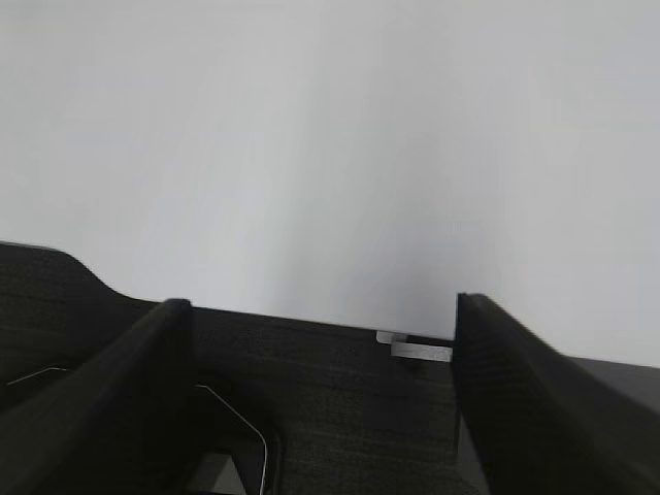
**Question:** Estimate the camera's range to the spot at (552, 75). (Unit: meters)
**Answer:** Its depth is about 0.36m.

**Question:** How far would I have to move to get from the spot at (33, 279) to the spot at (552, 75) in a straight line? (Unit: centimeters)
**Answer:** ~113cm

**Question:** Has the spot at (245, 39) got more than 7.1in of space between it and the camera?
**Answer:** Yes

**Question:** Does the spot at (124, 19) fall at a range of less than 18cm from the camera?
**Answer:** No

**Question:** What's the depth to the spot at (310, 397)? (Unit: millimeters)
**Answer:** About 1045mm.

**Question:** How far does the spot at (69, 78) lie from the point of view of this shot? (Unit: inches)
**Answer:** That's 13in.

